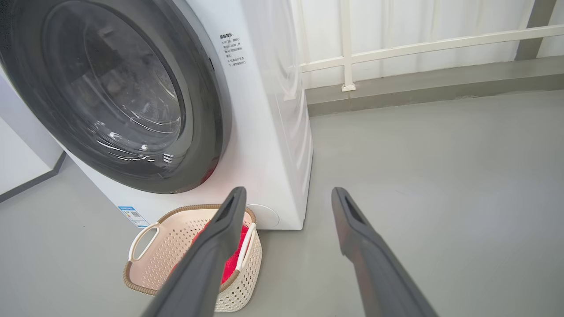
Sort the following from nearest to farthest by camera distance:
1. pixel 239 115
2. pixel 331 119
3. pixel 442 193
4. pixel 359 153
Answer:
pixel 239 115 < pixel 442 193 < pixel 359 153 < pixel 331 119

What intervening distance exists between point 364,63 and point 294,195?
100.5cm

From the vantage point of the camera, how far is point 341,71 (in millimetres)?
1211

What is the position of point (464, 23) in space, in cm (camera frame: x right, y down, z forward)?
(87.3, -73.0, 98.4)

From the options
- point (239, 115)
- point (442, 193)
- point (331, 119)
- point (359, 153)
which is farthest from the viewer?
point (331, 119)

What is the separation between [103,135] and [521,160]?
1.189 meters

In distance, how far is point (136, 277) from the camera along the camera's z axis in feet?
1.618

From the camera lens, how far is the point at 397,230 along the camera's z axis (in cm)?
56.4

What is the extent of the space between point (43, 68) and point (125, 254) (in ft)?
1.902

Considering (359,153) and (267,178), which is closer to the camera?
(267,178)

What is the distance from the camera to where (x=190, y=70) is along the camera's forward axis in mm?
337

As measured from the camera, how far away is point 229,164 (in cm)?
49.5

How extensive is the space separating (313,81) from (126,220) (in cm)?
117.7

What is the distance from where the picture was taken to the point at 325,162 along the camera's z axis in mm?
887

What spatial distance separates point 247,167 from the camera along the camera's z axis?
0.493 m

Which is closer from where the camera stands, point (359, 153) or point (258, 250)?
point (258, 250)

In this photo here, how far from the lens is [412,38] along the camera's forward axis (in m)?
1.059

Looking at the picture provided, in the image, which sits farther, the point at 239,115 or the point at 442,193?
the point at 442,193

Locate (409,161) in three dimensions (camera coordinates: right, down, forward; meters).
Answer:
(0.457, -0.053, 0.772)

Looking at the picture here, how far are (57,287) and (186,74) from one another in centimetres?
86.0

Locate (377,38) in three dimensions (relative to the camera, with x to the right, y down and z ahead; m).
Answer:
(0.485, -0.702, 1.079)

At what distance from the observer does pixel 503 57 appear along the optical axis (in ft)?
3.301

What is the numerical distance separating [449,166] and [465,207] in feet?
0.607
